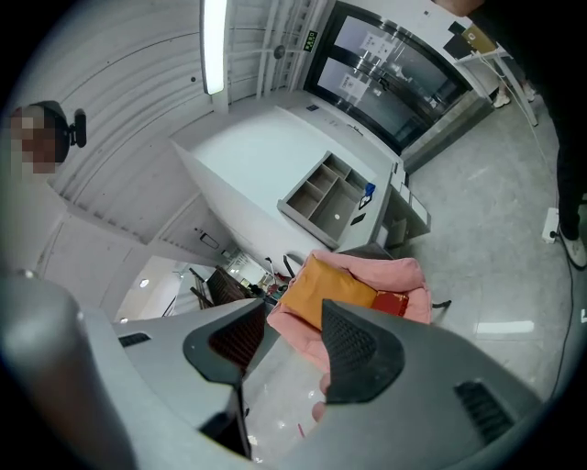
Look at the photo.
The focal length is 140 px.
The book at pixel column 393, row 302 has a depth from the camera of 21.4 inches.
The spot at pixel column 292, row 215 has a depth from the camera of 42.8 inches.
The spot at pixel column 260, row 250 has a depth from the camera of 114.3 inches.
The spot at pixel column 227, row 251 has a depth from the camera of 212.3 inches.
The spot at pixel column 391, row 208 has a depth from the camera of 45.6 inches.
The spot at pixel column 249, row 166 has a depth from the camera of 46.8 inches.
